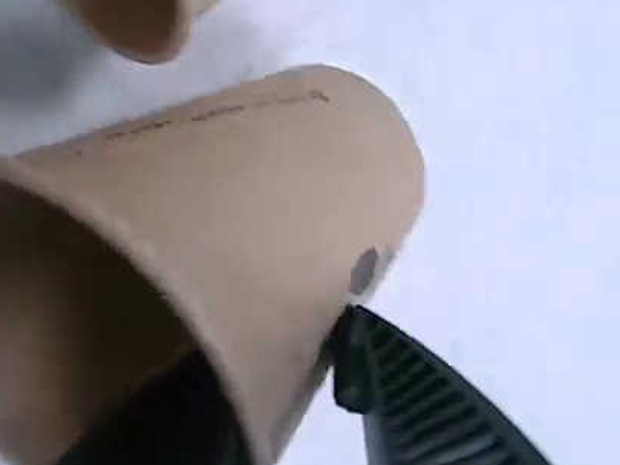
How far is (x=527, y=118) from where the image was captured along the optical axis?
0.714 feet

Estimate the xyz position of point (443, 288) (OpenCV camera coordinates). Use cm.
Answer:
(4.1, 1.7, 21.2)

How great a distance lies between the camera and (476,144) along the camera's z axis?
0.211 metres

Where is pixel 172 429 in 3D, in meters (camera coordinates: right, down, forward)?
(-0.020, 0.028, 0.100)

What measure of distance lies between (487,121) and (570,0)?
0.051 metres

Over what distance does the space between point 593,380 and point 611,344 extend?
1.4 centimetres

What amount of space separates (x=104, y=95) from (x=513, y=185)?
0.126 metres

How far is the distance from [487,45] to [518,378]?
109 mm

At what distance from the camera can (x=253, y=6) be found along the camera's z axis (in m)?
0.185

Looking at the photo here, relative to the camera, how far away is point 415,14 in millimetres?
199

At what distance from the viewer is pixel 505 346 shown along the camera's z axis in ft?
0.736

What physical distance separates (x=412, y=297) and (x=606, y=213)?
0.080m

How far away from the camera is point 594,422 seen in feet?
0.814

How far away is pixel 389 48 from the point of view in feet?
0.648

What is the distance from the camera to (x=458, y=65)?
206mm

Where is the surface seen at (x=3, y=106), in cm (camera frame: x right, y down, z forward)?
(-7.2, -3.0, 16.7)

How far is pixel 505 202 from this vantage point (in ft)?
0.713
